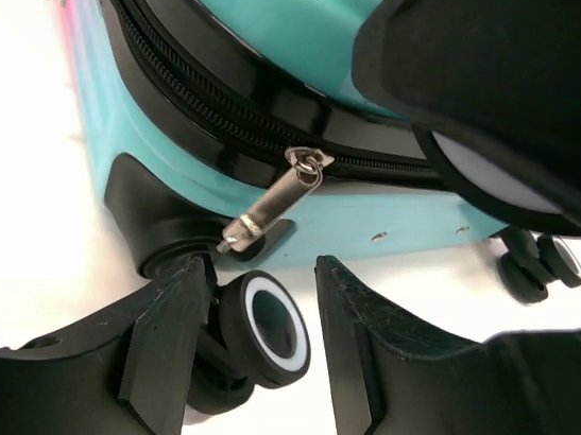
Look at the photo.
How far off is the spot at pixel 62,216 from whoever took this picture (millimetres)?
219
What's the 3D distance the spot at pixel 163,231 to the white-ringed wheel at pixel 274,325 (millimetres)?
63
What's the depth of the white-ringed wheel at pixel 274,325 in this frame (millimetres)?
180
